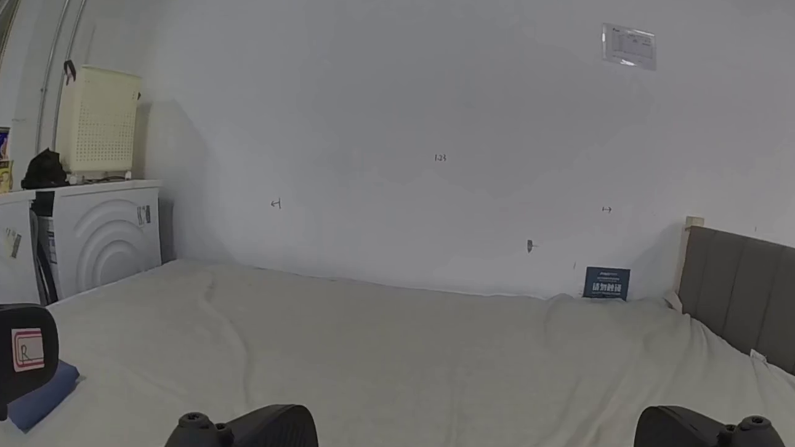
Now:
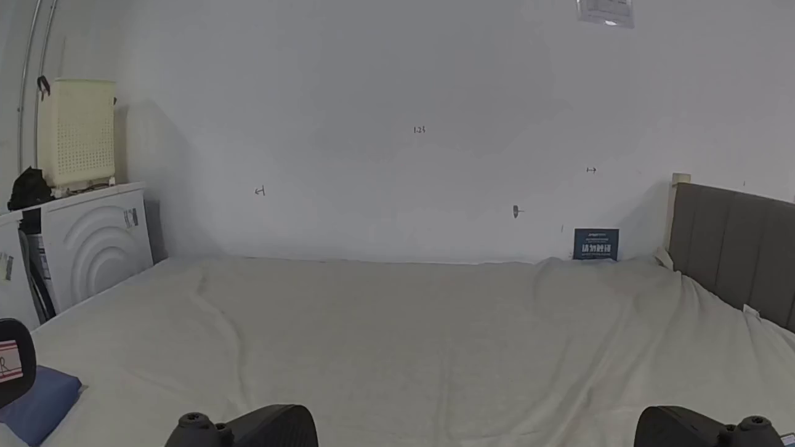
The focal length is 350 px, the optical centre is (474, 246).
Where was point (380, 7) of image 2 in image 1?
[410, 33]
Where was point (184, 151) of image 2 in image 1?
[203, 154]
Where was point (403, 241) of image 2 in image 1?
[415, 267]
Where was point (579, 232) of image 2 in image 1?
[590, 270]
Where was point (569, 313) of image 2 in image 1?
[579, 351]
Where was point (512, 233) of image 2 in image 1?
[524, 267]
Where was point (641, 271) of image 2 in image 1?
[651, 313]
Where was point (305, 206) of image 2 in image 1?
[320, 223]
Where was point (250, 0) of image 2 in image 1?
[283, 12]
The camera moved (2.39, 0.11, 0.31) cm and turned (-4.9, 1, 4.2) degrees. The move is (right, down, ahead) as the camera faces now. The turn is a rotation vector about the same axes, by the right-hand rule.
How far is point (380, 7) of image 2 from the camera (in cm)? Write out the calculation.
Same point in image 1: (410, 33)
Lens distortion: too large to triangulate
Estimated depth ≈ 104.5 cm
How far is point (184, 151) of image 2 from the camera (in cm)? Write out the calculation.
Same point in image 1: (203, 154)
Lens distortion: too large to triangulate
Estimated depth ≈ 114.9 cm
